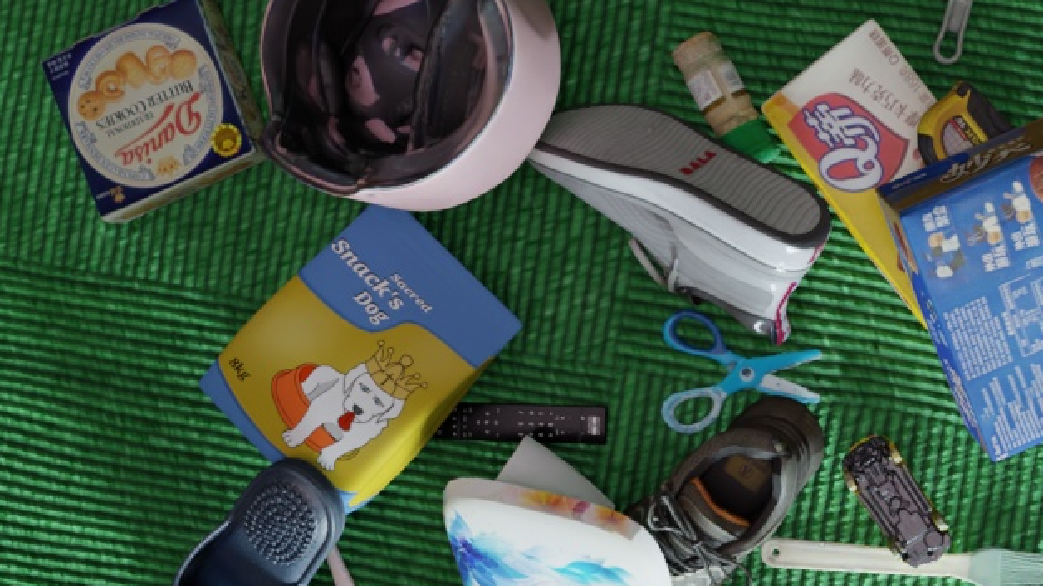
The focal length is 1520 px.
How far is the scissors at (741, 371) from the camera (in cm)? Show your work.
Edges: (663, 400), (820, 400)
True size across the view ≈ 12.2 cm
Apparent size = 820 − 663 = 157 px
Distance = focal length × true size / apparent size = 1520 × 12.2 / 157 = 118.1 cm
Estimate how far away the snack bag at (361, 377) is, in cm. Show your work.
Edges: (457, 259), (264, 456)
True size across the view ≈ 21.3 cm
Apparent size = √((457 − 264)² + (456 − 259)²) = 276 px
Distance = focal length × true size / apparent size = 1520 × 21.3 / 276 = 117.3 cm
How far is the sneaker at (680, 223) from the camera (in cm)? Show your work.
Edges: (539, 137), (805, 276)
True size across the view ≈ 22.8 cm
Apparent size = √((805 − 539)² + (276 − 137)²) = 300 px
Distance = focal length × true size / apparent size = 1520 × 22.8 / 300 = 115.5 cm
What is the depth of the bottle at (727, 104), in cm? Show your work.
Edges: (687, 38), (761, 162)
True size across the view ≈ 11.1 cm
Apparent size = √((761 − 687)² + (162 − 38)²) = 144 px
Distance = focal length × true size / apparent size = 1520 × 11.1 / 144 = 117.2 cm
